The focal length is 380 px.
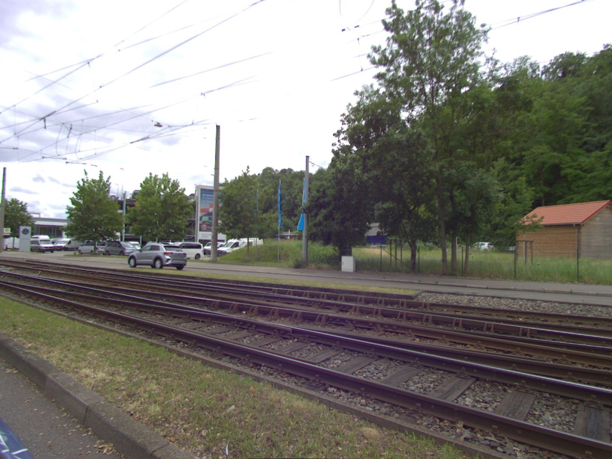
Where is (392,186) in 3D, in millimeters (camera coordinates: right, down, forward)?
(4470, -2183, 20008)

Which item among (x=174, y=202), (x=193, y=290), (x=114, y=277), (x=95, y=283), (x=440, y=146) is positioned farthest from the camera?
(x=174, y=202)

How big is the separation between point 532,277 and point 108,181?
43.9 m

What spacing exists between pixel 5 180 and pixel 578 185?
74.0 m

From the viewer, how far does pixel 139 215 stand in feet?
118

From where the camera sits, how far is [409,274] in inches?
874

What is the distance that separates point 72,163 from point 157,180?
17322mm

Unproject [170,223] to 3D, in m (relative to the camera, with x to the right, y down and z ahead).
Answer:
(-12.91, -0.52, 35.66)

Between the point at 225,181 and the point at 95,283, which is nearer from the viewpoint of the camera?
the point at 95,283

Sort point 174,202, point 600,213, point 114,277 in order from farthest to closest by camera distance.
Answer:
point 174,202 → point 600,213 → point 114,277

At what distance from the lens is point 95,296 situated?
445 inches

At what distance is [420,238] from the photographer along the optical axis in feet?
72.1

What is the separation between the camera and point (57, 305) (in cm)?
924

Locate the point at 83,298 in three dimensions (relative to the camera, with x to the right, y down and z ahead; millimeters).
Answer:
(-5959, 1806, 10009)

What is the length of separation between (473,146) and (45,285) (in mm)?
20577

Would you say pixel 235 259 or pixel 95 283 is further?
pixel 235 259

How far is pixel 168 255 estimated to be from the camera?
71.9 ft

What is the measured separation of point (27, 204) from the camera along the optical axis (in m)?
58.3

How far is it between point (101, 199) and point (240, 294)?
3778cm

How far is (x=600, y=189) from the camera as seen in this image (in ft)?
144

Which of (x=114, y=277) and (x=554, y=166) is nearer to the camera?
(x=114, y=277)

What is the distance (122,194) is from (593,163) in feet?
213

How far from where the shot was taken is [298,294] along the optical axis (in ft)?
39.8
